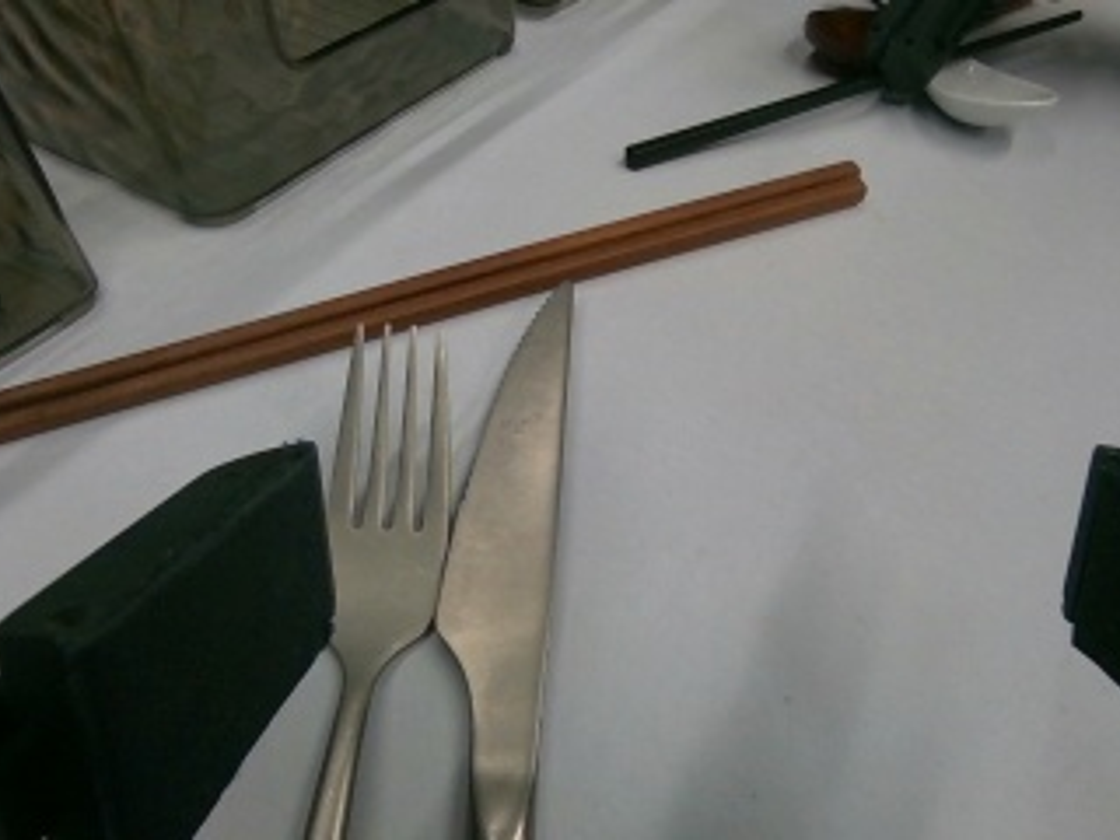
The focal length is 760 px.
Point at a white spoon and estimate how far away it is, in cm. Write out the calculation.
Position in the image: (978, 96)
Edge pixels: (932, 77), (1030, 114)
Apparent size = sqrt((1030 - 932)^2 + (114 - 77)^2) = 105 px
Actual size: about 3.8 cm
Depth = focal length * actual size / apparent size = 760 * 3.8 / 105 = 27.5 cm
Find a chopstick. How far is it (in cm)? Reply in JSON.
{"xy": [40, 407], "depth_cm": 15.8}
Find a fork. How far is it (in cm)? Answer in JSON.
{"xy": [386, 540], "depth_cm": 14.9}
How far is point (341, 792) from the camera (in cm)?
12.0
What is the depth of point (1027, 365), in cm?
20.9
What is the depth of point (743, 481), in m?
0.172
